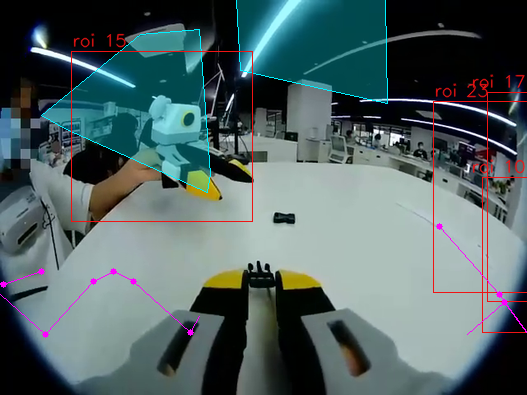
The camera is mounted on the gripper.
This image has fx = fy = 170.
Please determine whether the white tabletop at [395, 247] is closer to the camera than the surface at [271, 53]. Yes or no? yes
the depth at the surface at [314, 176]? The surface at [314, 176] sits about 467 millimetres away.
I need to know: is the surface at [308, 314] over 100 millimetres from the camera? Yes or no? no
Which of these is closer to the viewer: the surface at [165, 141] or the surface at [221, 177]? The nearer one is the surface at [165, 141].
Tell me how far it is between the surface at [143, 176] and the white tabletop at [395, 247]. 400 millimetres or so.
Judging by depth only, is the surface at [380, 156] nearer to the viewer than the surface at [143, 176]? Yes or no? no
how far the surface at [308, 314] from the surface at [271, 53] I'd say 4478 millimetres.
